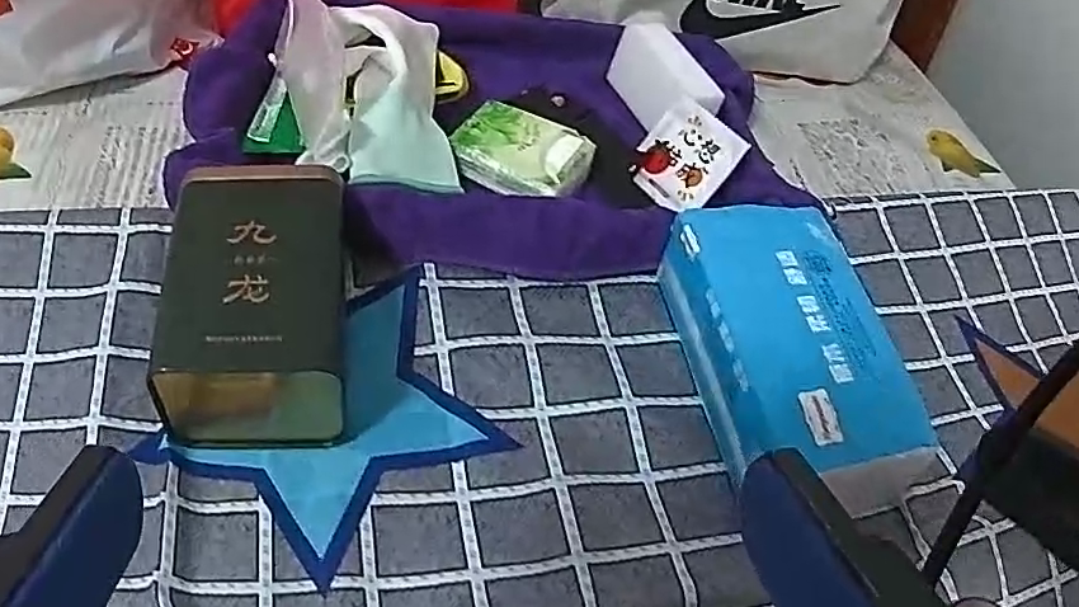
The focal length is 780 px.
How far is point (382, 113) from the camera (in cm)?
42.0
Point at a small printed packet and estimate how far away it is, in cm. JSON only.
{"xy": [691, 155], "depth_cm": 44.6}
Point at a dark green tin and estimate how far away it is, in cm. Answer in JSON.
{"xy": [249, 324], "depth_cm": 30.8}
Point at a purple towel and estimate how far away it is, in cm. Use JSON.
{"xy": [519, 235], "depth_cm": 39.9}
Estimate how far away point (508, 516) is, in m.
0.32
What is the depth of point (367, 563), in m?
0.30
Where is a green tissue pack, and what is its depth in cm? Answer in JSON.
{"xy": [522, 149], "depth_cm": 44.9}
